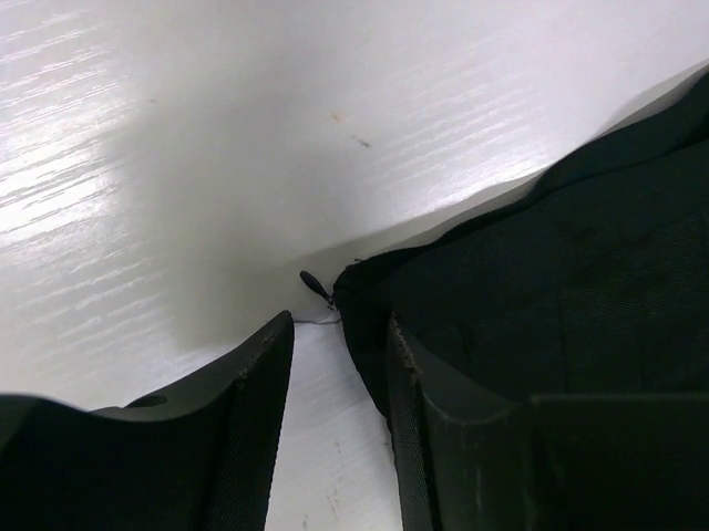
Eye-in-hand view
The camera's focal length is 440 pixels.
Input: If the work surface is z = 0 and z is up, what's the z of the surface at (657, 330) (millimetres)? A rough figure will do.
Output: 15 mm
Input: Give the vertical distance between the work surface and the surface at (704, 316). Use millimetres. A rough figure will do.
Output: 17 mm
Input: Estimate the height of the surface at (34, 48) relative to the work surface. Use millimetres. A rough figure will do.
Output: 0 mm
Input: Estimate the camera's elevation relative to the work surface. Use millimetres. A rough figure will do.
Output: 137 mm
